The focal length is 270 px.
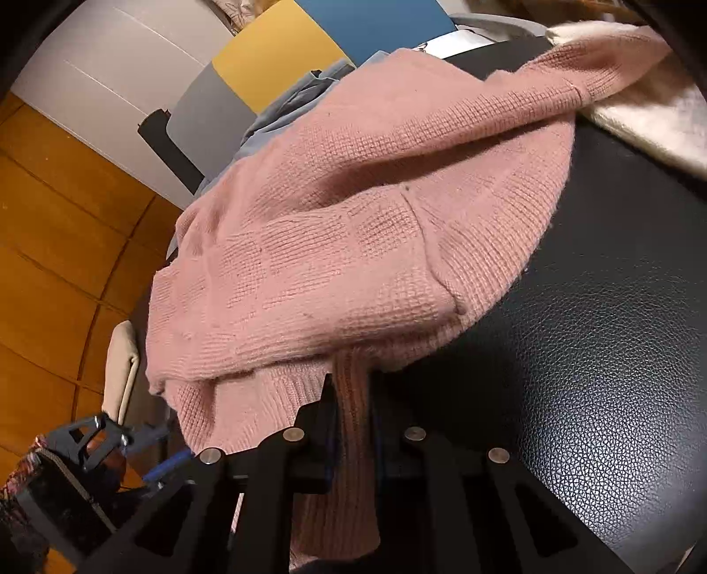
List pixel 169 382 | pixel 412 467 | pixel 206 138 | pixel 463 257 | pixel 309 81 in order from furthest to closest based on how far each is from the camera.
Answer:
pixel 206 138
pixel 309 81
pixel 169 382
pixel 463 257
pixel 412 467

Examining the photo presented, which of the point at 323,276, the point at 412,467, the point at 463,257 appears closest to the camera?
the point at 412,467

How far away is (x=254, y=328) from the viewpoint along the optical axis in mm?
149

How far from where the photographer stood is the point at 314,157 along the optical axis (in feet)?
0.55

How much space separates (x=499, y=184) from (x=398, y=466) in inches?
5.86

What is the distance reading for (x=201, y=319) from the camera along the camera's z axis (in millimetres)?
188

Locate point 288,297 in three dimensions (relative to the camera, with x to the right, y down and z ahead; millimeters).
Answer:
(-37, -6, 152)

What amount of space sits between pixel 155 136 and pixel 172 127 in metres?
0.15

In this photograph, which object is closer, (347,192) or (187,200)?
(347,192)

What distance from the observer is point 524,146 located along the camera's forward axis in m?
0.12

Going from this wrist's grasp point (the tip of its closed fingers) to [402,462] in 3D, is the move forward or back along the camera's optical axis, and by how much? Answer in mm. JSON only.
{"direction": "back", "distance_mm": 58}

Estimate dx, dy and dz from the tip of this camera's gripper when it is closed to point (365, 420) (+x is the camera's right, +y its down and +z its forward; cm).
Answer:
(0.4, 1.1, -2.0)

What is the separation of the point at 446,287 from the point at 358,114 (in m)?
0.14

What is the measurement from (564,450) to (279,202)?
225 millimetres

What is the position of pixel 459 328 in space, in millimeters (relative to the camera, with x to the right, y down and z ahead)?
(49, 9, 119)

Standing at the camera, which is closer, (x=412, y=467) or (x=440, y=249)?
(x=412, y=467)

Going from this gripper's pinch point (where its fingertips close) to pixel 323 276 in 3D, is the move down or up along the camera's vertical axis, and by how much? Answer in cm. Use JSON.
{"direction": "up", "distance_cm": 5.5}

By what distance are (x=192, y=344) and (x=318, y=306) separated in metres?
0.12

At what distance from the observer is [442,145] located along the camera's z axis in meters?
0.14

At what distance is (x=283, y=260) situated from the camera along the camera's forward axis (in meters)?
0.17

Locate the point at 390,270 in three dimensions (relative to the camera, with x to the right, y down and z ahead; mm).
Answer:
(18, -19, 130)

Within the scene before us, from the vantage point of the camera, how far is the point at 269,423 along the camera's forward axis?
0.14m

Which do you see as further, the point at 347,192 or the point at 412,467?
the point at 347,192

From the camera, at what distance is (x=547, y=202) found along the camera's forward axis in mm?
109

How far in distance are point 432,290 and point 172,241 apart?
0.99m

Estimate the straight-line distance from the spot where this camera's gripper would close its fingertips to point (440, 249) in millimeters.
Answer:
79

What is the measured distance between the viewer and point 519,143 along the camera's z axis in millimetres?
126
